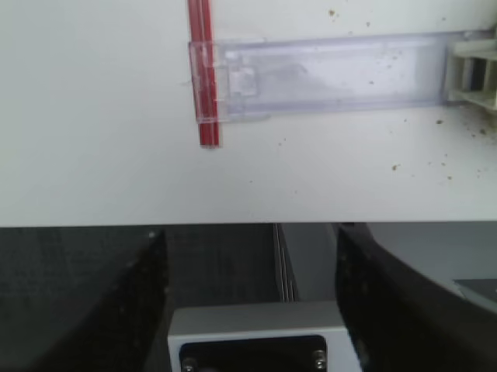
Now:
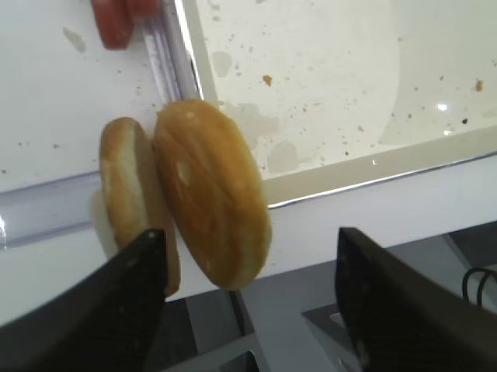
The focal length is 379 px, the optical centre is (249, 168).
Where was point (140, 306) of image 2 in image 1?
on the gripper
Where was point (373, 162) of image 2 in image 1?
out of view
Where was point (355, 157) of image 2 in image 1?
out of view
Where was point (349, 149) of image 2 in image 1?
out of view
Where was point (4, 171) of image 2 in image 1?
[332, 13]
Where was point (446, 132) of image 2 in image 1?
out of view
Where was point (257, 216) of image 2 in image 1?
out of view
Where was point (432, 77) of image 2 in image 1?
out of view
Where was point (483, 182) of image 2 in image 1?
out of view
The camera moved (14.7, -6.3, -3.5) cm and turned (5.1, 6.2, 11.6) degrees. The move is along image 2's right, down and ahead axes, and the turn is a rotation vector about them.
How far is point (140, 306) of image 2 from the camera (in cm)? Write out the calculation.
Same point in image 1: it moves with the camera, so can't triangulate
Depth by eye ≈ 9.6 cm
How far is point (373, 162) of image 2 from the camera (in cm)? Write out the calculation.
Same point in image 1: out of view, so can't triangulate
Depth by eye ≈ 24.1 cm
